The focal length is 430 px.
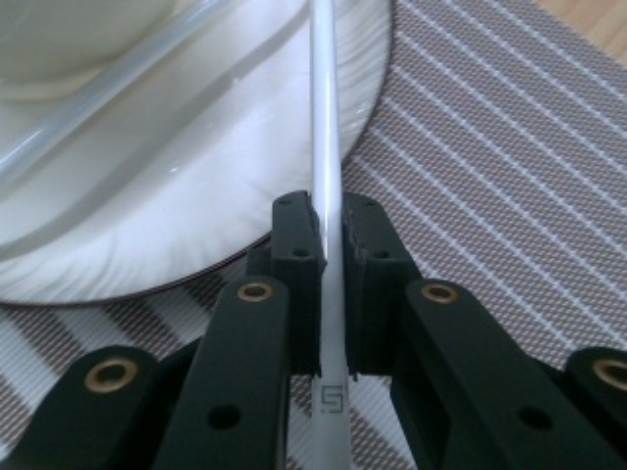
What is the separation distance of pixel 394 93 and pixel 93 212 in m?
0.113

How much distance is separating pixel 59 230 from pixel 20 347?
0.038 m

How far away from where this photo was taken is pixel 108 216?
0.437 feet

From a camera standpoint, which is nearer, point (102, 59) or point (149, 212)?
point (102, 59)

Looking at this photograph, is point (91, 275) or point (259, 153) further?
point (259, 153)

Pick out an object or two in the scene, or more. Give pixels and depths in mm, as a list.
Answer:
- plate (177, 196): 136 mm

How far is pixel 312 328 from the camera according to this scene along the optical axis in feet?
0.277

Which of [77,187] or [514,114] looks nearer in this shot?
[77,187]

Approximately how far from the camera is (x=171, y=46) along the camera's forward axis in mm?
143

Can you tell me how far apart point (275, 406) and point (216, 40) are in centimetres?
13.9

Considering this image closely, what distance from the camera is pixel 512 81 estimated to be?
16.2 cm

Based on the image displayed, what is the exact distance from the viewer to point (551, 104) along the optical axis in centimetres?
16.0

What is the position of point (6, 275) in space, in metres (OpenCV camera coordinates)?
(-0.083, 0.011, 0.111)

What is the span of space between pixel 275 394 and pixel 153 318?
0.090 meters

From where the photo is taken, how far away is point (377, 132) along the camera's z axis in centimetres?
15.3

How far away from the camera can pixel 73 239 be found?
0.129 metres

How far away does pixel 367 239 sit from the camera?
8.7cm

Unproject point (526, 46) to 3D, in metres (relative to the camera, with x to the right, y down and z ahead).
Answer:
(0.082, -0.073, 0.167)
